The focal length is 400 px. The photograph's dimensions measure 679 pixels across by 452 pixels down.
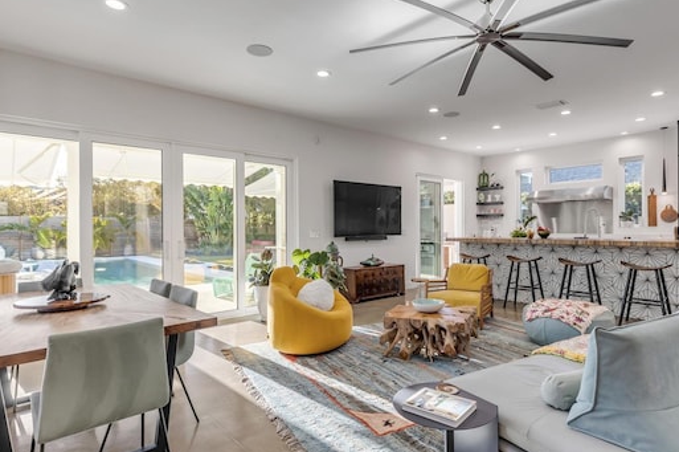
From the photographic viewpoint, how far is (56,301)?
2.61 metres

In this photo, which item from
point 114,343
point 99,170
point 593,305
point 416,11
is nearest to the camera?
point 114,343

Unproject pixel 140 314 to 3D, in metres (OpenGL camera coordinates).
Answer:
(-1.11, -0.50, -2.35)

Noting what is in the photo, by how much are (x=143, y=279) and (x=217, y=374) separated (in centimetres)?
207

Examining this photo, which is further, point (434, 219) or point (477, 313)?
point (434, 219)

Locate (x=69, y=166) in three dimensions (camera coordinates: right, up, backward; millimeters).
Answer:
(-2856, 631, -4528)

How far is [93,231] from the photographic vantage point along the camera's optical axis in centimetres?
457

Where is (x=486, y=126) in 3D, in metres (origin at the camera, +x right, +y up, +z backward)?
(2.45, 1.64, -6.50)

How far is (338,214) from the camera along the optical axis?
21.3 ft

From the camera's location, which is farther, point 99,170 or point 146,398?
point 99,170

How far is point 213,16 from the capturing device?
129 inches

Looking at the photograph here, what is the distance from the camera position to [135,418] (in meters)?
2.74

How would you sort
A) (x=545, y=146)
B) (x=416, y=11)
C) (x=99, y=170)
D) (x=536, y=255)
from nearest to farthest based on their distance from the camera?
(x=416, y=11)
(x=99, y=170)
(x=536, y=255)
(x=545, y=146)

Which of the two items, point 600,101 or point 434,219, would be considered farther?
point 434,219

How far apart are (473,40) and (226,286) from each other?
4.27m

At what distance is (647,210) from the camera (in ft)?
21.6

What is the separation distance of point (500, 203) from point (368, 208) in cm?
358

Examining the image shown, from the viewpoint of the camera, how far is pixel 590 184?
290 inches

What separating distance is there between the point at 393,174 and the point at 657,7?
485cm

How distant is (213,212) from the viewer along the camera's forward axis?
5.45 meters

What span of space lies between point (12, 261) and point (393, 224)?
5.31 m

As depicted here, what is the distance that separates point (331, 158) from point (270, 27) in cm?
323

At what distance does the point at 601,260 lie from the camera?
16.2 ft
